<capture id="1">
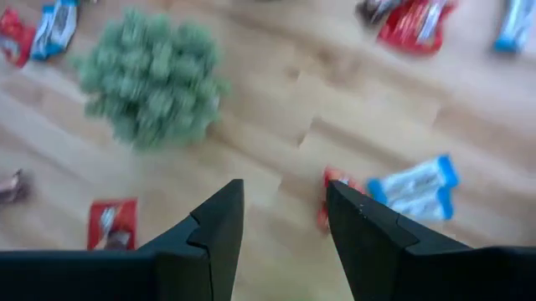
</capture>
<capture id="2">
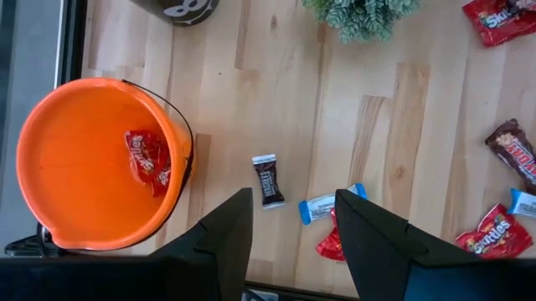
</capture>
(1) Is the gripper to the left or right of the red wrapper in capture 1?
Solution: right
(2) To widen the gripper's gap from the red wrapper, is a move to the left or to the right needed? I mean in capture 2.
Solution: left
